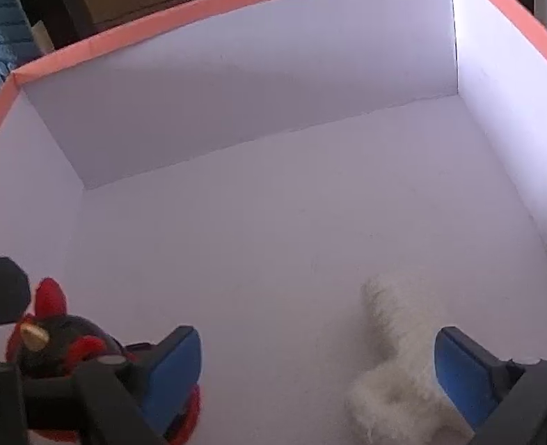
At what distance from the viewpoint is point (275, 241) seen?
304 mm

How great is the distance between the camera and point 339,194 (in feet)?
1.031

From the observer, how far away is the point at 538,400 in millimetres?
74

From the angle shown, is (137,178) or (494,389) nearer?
(494,389)

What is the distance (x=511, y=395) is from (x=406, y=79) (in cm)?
28.7

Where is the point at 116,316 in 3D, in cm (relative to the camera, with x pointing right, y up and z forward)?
(-9.6, -5.7, 30.0)

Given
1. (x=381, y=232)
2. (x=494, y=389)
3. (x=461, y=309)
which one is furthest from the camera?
(x=381, y=232)

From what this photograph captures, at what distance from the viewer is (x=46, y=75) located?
29.9 centimetres

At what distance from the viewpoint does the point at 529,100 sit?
0.233 m

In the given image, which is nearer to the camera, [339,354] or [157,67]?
[339,354]

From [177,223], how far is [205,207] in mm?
21

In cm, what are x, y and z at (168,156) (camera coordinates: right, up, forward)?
(-7.4, 4.6, 35.5)

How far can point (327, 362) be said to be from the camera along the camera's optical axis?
24.6 cm

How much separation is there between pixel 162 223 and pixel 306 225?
0.097 metres

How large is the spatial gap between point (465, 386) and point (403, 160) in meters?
0.231

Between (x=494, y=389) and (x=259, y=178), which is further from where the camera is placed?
(x=259, y=178)

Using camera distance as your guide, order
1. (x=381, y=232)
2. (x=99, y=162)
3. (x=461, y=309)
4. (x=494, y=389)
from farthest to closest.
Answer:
(x=99, y=162)
(x=381, y=232)
(x=461, y=309)
(x=494, y=389)

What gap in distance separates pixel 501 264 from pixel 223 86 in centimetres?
20.1

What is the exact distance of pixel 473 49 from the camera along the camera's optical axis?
28.6 cm

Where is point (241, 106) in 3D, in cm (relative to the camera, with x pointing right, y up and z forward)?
(-2.2, 7.6, 33.4)

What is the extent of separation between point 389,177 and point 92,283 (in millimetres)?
201

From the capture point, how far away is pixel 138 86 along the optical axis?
0.313 meters

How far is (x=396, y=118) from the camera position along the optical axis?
342 mm
